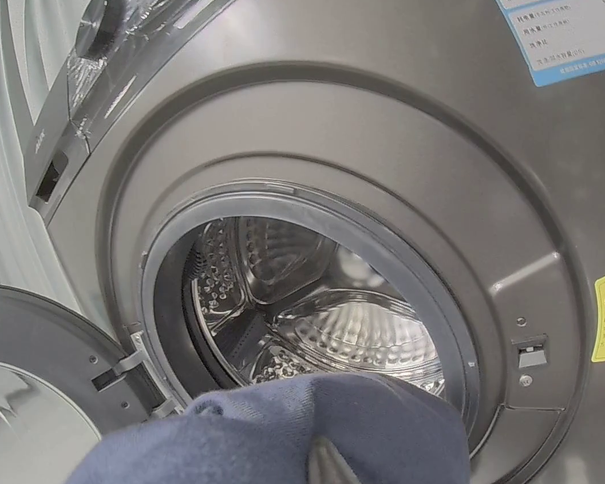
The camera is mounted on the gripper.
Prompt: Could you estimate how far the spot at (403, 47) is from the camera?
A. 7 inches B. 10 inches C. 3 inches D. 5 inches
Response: D.

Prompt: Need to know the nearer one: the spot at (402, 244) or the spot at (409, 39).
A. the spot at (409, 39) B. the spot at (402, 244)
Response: A.

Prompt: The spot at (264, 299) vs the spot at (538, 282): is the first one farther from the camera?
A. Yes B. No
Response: A.

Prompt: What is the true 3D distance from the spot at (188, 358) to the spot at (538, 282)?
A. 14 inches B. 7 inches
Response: A.

